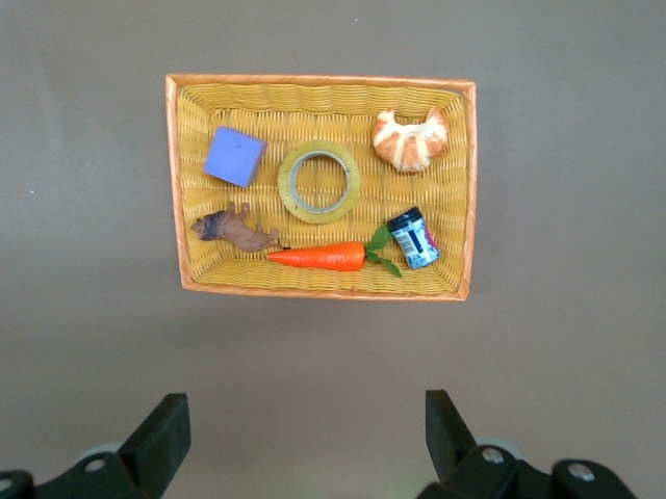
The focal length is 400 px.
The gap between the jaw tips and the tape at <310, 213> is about 41 cm.
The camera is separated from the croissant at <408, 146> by 53 cm.
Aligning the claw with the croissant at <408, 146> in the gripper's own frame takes 11 cm right and 15 cm up.
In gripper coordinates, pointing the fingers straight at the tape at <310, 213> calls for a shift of 2 cm left and 7 cm up.
